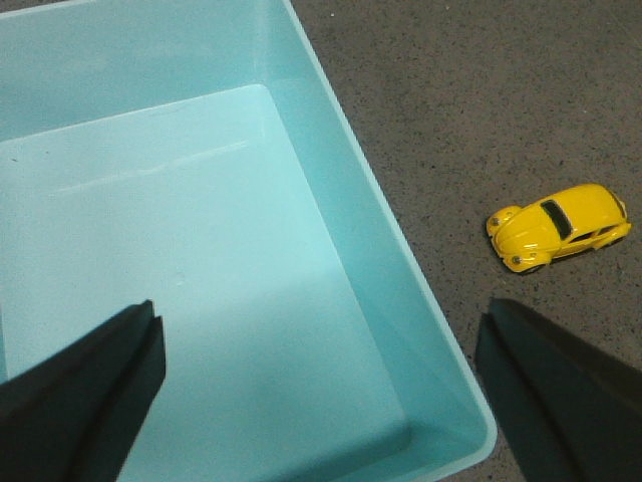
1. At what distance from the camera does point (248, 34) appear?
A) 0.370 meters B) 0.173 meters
A)
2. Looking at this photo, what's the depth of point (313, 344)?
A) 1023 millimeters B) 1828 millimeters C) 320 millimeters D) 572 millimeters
C)
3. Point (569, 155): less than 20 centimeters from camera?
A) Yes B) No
B)
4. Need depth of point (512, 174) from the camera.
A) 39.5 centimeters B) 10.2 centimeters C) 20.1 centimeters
A)
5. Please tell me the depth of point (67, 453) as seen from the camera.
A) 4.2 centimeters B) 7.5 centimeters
B)
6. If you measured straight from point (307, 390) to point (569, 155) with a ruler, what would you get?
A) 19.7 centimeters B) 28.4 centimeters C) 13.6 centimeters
B)
